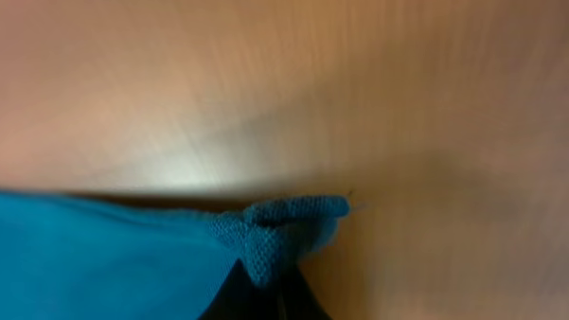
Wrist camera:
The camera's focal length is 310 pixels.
Which direction and how far sideways to align the fingertips with the blue cloth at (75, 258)?
Answer: 130 mm to the left
Determine the axial distance between the fingertips and the blue cloth.
Answer: 86 mm
